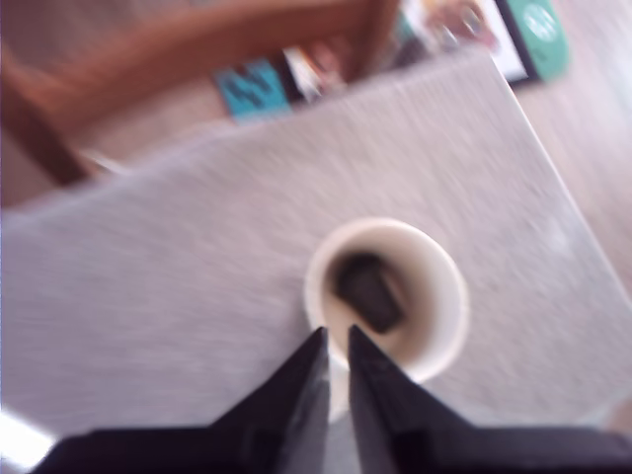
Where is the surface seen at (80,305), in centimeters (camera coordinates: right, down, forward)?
(-14.7, 4.3, 27.6)

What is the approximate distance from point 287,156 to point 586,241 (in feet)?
0.79

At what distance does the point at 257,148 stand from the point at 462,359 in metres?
0.21

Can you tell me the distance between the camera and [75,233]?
28.2cm

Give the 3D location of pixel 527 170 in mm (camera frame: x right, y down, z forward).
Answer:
(165, -52, 356)

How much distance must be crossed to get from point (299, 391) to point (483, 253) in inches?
10.71

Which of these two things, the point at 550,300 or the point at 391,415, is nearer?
the point at 391,415

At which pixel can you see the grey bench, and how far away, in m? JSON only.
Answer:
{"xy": [149, 286], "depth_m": 0.284}

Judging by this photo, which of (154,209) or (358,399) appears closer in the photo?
(358,399)

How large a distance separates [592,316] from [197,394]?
0.29 meters

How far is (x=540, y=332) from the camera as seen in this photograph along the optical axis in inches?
12.88

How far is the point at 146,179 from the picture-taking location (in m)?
0.30

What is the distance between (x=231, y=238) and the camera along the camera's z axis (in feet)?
0.98

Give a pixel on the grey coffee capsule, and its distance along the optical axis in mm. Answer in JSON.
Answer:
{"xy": [367, 290], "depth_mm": 303}

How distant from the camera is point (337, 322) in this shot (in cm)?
29.4

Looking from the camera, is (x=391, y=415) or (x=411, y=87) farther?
(x=411, y=87)

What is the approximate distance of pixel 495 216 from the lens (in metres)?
0.34

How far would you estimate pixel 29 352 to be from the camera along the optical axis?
267mm

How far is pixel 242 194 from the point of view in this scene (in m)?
0.30
